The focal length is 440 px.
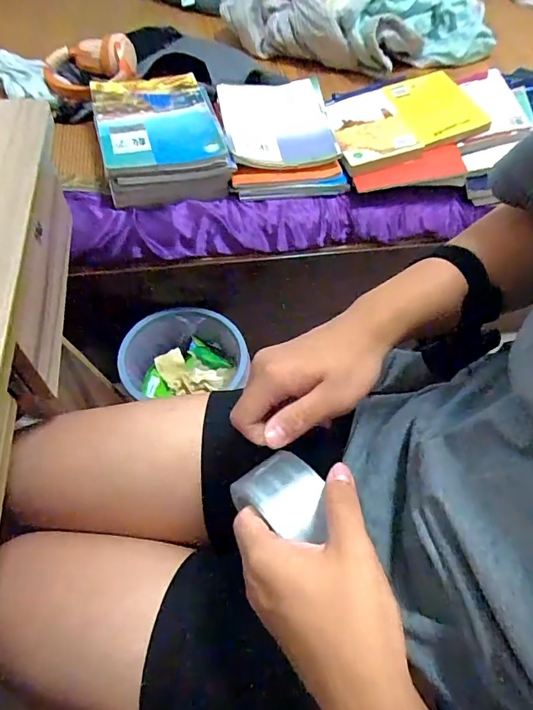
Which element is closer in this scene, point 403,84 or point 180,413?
point 180,413

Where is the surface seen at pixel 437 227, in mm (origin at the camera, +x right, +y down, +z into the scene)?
(345, -257, 882)

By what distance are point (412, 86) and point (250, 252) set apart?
1.726ft

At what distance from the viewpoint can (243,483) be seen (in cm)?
32.4

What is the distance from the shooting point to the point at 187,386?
899mm

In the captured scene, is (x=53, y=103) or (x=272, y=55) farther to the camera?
(x=272, y=55)

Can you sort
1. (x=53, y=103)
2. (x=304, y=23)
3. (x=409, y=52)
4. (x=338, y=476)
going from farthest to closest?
(x=409, y=52), (x=304, y=23), (x=53, y=103), (x=338, y=476)

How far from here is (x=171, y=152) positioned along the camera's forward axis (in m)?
0.75

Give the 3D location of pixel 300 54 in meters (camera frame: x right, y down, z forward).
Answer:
(0.084, -0.751, 1.090)

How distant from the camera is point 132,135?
0.77m

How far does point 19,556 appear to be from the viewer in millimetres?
365

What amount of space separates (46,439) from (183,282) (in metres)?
0.51

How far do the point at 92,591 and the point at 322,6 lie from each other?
127.0 cm

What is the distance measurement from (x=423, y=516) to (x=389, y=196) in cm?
70.9

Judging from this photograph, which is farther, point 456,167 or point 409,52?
point 409,52

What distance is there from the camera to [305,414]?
30.2 cm

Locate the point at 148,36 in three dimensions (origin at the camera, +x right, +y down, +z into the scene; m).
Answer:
(-0.245, -0.658, 0.904)

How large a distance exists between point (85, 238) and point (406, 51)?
40.51 inches

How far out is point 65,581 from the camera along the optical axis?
36.3cm

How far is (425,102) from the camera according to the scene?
916mm

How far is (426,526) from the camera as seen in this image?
0.30 metres

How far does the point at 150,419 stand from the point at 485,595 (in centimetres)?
31.2

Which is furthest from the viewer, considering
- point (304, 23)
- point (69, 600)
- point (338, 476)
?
point (304, 23)
